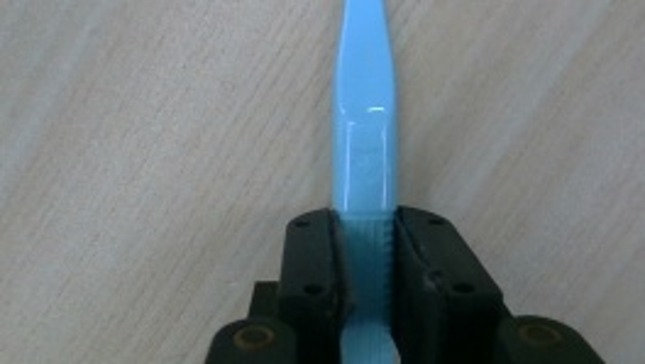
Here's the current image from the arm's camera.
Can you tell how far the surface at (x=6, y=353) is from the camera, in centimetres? 11.6 centimetres or so.
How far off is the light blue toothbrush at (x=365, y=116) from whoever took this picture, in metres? The light blue toothbrush at (x=365, y=116) sits about 0.099 metres away.
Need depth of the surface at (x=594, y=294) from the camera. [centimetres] The depth is 11.5 centimetres.
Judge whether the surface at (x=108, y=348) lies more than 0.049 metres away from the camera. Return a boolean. true
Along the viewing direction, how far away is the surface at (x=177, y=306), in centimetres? Roughly 11.5 centimetres from the viewpoint.
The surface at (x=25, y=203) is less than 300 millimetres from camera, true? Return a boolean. true
